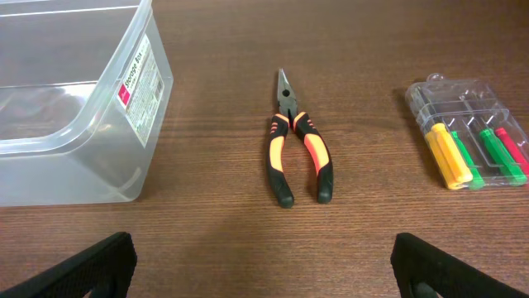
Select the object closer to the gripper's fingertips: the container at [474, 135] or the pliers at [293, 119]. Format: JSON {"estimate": "pliers"}
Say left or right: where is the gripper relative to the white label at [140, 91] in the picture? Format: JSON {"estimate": "right"}
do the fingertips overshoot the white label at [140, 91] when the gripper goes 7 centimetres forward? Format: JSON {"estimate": false}
